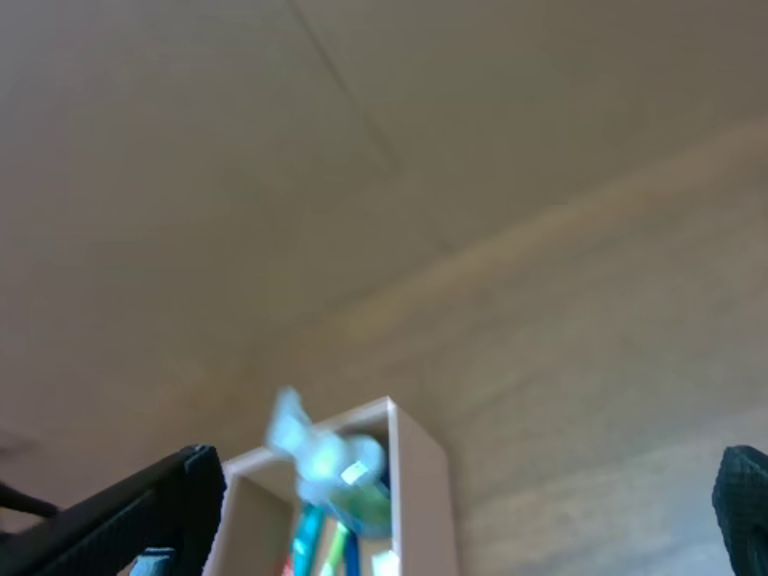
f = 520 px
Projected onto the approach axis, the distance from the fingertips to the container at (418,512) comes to 22 centimetres.
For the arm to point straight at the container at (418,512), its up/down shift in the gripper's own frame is 26 centimetres down.
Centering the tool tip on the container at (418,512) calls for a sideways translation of 3 centimetres to the left.
